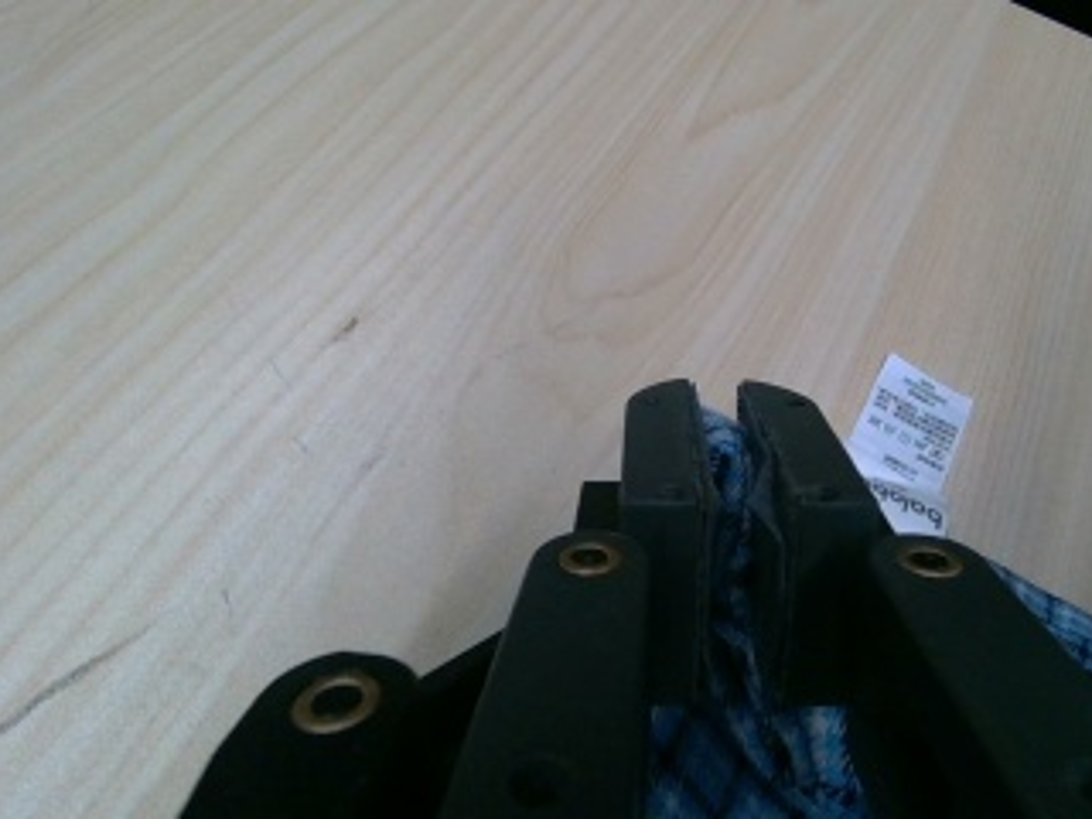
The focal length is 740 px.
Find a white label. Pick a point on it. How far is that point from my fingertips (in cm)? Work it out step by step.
Where the fingertips would meet: at (718, 452), depth ≈ 11.2 cm
White label: at (916, 414), depth ≈ 18.8 cm
Forward = object depth − fingertip depth = 18.8 − 11.2 = 7.6 cm
Right of the fingertips ≈ 5.8 cm
Down from the fingertips ≈ -0.5 cm
Total distance = √(forward² + right² + down²) = √(7.6² + 5.8² + (-0.5)²) = 9.6 cm
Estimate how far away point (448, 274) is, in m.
0.187
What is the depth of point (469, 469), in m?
0.163
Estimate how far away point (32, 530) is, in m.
0.144
